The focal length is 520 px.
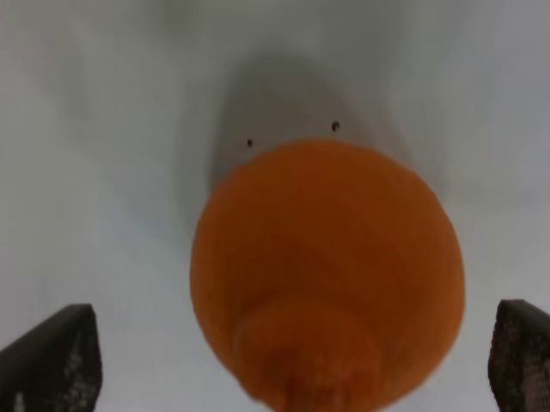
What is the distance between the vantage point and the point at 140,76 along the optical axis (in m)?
0.183

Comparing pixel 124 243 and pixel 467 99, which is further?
pixel 124 243

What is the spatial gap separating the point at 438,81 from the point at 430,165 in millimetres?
29

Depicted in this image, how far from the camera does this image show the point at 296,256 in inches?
5.16

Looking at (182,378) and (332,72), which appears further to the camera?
(182,378)

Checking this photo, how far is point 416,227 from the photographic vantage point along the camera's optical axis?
0.480ft

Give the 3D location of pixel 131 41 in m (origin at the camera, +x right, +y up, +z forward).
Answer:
(-0.049, 0.058, 0.179)

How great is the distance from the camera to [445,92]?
0.177 metres

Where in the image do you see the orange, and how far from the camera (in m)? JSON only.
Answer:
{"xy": [326, 274], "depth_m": 0.129}

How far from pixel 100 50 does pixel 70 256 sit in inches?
3.15

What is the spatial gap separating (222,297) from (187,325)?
7.8 cm

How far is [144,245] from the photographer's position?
202mm

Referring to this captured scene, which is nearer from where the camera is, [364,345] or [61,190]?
[364,345]

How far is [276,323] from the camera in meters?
0.124

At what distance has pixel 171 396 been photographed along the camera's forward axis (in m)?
0.222

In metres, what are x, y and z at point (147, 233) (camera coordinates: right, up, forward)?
(-0.049, -0.009, 0.200)

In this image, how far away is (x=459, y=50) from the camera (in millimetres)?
173
